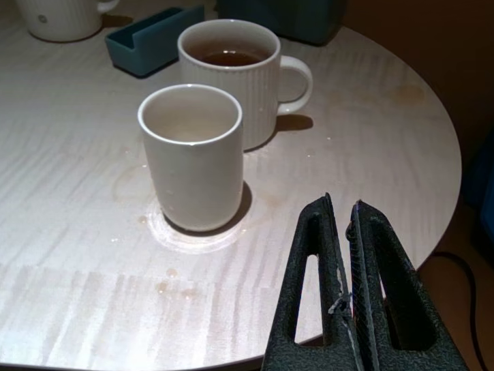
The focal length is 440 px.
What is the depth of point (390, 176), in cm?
44.6
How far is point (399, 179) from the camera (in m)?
0.45
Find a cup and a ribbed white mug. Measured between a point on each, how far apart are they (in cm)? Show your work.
Cup: pixel (251, 69), depth ≈ 36.9 cm
Ribbed white mug: pixel (63, 9), depth ≈ 52.1 cm
Gap in the image plane ≈ 28.0 cm
Depth gap = 52.1 - 36.9 = 15.2 cm
Straight-line distance = sqrt(gap in the image plane^2 + depth gap^2) = sqrt(28.0^2 + 15.2^2) = 31.9 cm
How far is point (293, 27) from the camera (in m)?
0.59
